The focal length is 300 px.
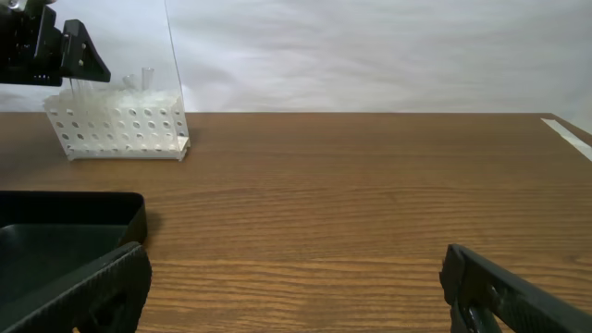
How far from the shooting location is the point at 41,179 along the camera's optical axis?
0.427 metres

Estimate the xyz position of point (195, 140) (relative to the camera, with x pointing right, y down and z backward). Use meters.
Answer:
(-0.172, -0.051, -0.527)

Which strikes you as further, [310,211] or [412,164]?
[412,164]

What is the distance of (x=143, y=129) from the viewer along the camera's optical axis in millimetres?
439

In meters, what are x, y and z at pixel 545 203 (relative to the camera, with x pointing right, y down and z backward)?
(0.326, 0.045, -0.391)

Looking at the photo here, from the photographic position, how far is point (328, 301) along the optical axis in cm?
27.2

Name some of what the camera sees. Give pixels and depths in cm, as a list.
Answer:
- rack (117, 131): 43.8 cm
- tray (55, 235): 33.1 cm

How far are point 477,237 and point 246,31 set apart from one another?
48.3 cm

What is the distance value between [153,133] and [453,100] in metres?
0.570

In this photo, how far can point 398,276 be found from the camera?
0.968 feet

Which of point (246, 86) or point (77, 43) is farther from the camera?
point (246, 86)

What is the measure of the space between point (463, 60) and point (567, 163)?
0.247 meters

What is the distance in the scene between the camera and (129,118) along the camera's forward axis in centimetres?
42.9

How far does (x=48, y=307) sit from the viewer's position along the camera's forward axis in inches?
2.45

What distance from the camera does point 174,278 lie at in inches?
11.39

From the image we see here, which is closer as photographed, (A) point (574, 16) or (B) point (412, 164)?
(B) point (412, 164)

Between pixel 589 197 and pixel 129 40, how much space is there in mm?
762

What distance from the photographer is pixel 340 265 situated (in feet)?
1.004
